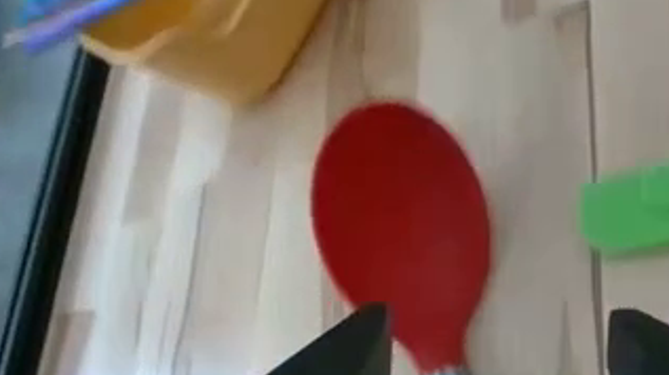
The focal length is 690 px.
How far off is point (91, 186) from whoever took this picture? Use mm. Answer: Roughly 492 millimeters from the viewpoint.
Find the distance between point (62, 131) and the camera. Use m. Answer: 0.511 meters or so.
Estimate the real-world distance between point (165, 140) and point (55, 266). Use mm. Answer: Somewhere around 112 millimeters.
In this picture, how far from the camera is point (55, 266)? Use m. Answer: Around 0.474 meters.
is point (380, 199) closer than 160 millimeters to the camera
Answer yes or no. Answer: No
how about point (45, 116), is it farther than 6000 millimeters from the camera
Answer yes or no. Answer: No
